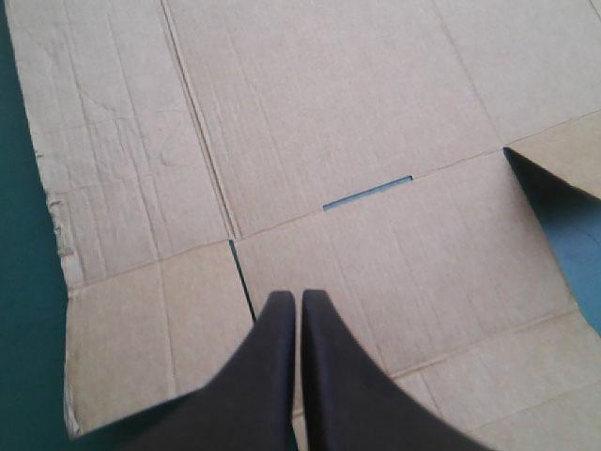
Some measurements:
The distance from the camera to the box at (329,113) is 28.0 cm.
The distance between the lens and the point at (213,291) is 24.9 cm.
The camera sees the point at (377,229) at a depth of 25.7 cm.
The camera depth at the point at (248,178) is 26.6 cm.
Relative to the camera, the point at (25,337) sits at a depth of 25.4 cm.
The point at (63,252) has a depth from the camera of 25.6 cm.
Taking depth into account, the box at (329,113) and the point at (377,229) are 7.7 cm apart.
